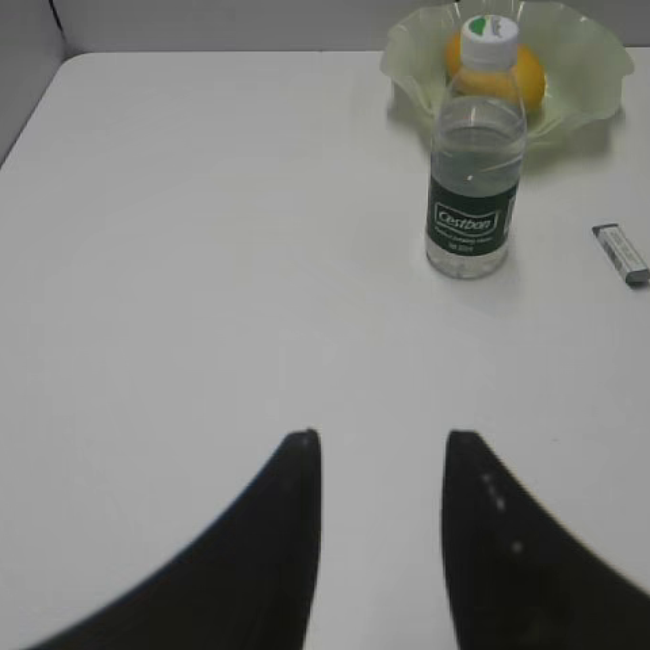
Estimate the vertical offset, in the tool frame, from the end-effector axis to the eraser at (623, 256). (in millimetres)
The gripper should go 64 mm down.

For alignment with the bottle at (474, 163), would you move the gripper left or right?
right

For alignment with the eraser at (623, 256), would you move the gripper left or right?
right

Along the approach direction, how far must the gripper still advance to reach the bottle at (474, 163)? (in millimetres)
306 mm more.

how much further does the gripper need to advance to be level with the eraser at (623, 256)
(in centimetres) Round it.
36 cm forward.

